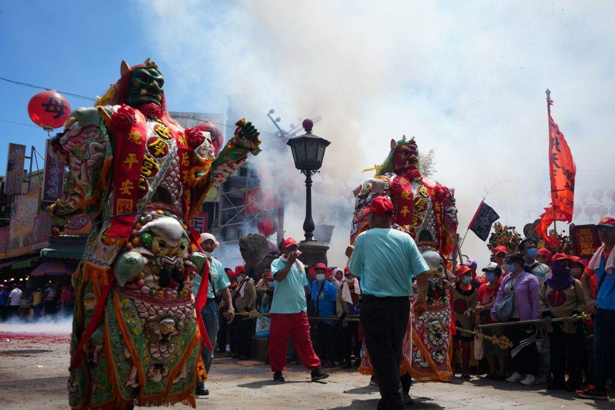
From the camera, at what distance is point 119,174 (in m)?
3.93

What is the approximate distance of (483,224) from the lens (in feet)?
46.0

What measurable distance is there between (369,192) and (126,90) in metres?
2.54

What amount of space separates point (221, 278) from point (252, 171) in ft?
99.7

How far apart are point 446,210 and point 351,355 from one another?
4.44m

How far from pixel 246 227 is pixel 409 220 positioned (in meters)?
31.0

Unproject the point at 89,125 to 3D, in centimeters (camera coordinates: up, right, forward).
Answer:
(55, -149, 396)

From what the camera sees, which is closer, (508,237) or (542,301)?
(542,301)

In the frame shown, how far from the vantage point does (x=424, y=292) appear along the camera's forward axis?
4.48 metres

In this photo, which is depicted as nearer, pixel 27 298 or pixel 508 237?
pixel 508 237

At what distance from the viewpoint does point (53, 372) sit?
8.18 meters

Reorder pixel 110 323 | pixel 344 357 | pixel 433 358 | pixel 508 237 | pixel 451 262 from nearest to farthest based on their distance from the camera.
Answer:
pixel 110 323
pixel 433 358
pixel 451 262
pixel 344 357
pixel 508 237

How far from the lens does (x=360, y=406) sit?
18.0 feet

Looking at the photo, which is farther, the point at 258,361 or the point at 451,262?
the point at 258,361

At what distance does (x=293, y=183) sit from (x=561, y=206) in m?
22.3

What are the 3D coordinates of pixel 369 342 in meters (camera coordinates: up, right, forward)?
(-1.03, 0.47, 4.34)

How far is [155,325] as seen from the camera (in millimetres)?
3758

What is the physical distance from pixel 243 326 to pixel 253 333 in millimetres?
232

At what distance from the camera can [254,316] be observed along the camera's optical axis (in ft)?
35.7

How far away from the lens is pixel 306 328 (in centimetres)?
766

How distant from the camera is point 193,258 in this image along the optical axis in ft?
13.3

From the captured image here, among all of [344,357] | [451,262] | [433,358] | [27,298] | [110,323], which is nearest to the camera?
[110,323]

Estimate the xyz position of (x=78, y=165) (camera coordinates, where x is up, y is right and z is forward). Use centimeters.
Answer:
(27, -156, 395)
